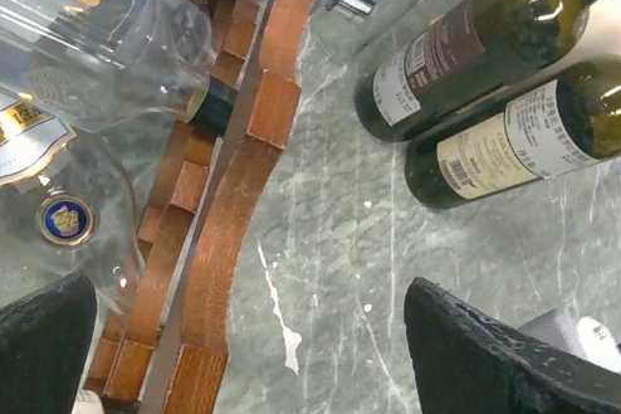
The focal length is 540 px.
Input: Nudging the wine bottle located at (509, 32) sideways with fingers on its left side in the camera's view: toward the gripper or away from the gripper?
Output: away from the gripper
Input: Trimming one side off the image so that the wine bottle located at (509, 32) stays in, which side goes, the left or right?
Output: left
